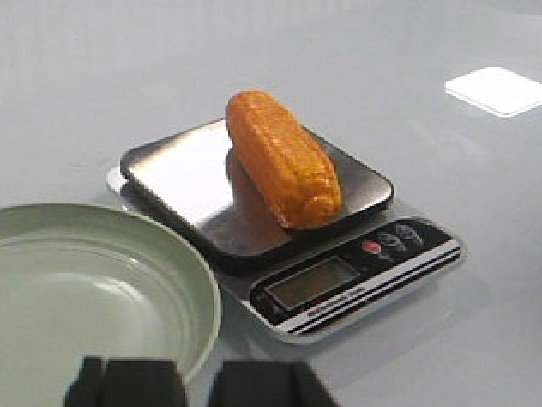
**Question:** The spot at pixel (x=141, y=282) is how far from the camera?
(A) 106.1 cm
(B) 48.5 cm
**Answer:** B

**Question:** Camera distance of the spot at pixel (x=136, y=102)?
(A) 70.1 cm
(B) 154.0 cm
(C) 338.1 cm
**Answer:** A

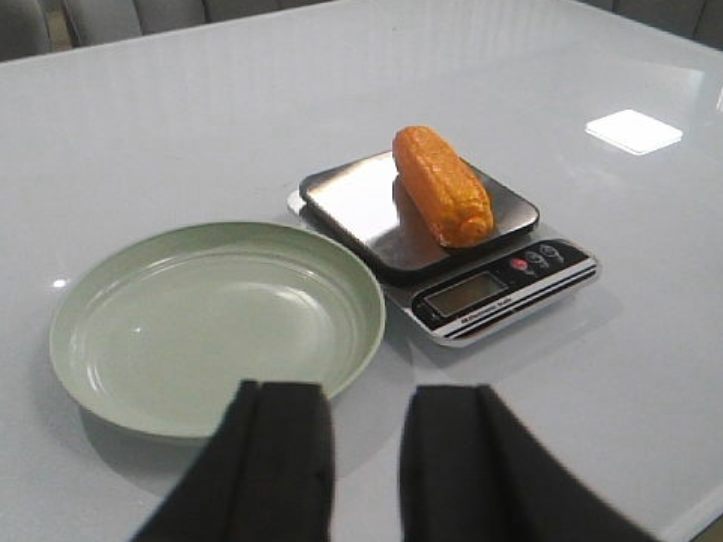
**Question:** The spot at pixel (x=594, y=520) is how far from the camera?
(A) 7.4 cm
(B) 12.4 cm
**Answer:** A

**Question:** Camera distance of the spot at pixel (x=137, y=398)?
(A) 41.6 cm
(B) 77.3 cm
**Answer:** A

